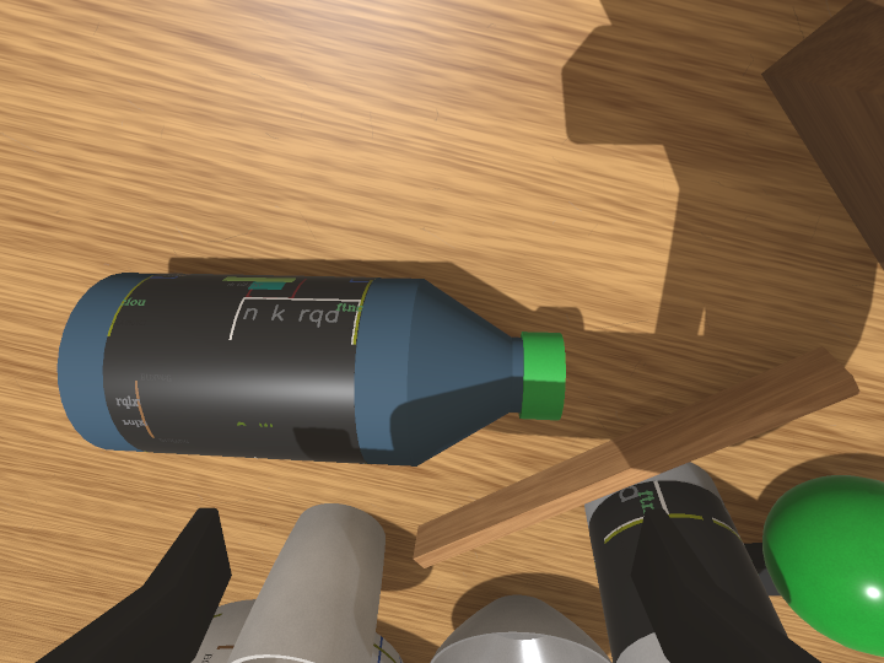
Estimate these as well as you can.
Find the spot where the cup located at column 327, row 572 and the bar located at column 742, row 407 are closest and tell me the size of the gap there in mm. Approximately 18 millimeters.
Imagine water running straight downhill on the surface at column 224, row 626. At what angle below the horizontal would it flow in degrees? Approximately 74 deg.
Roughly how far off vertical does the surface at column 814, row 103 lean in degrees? Approximately 0 deg.
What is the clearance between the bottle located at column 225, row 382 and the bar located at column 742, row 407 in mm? Approximately 55 millimeters.
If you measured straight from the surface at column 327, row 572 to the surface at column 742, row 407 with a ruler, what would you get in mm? Approximately 191 millimeters.
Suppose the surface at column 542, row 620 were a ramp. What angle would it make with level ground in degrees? Approximately 55 deg.
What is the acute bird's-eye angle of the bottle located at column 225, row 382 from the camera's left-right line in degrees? Approximately 1 deg.
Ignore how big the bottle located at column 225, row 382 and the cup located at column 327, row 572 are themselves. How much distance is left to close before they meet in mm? Approximately 75 millimeters.
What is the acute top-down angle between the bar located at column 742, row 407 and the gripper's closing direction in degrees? Approximately 39 deg.
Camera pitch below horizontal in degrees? Approximately 59 deg.
